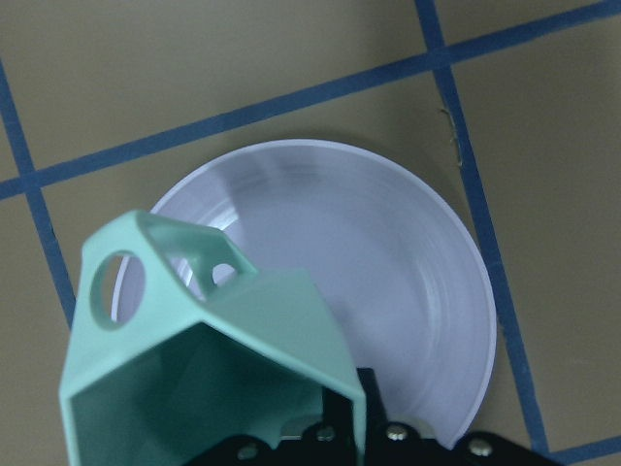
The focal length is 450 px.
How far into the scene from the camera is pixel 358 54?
243 mm

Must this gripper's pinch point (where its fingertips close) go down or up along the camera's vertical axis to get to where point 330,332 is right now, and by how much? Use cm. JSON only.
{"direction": "up", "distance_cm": 2.5}

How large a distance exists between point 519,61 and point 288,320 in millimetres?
195

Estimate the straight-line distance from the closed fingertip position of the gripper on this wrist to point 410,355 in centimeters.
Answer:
10.2

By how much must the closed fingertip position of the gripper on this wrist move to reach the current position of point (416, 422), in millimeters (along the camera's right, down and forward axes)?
(35, 29, 46)

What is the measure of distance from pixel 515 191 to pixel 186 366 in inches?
7.51

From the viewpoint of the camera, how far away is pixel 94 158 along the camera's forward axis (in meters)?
0.254

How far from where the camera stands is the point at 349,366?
13.6 cm

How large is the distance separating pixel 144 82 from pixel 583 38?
238 mm

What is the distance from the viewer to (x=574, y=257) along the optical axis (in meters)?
0.249

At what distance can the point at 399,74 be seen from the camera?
243mm

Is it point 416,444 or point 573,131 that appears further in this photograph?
point 573,131

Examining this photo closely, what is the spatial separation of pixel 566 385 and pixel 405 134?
17.0cm

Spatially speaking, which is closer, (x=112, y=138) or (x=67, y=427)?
(x=67, y=427)

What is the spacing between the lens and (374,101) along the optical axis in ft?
0.804

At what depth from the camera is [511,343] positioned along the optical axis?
25.4 centimetres

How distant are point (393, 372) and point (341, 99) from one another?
0.155 meters

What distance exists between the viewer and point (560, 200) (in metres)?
0.246

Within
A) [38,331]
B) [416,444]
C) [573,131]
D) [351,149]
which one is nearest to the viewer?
[416,444]

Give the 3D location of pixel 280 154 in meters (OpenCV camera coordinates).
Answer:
(-0.016, -0.041, 0.228)

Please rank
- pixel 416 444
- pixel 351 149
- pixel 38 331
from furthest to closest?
pixel 38 331 → pixel 351 149 → pixel 416 444

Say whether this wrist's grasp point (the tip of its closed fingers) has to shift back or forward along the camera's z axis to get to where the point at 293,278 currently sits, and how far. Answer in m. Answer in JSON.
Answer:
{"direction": "forward", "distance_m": 0.020}

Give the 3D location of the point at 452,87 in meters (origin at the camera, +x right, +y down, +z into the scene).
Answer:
(0.075, -0.079, 0.242)

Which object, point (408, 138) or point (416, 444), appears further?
point (408, 138)

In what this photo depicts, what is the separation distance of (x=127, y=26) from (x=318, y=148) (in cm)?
12.9

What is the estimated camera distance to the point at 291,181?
242mm

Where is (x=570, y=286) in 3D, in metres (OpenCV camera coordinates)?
(0.143, 0.029, 0.250)
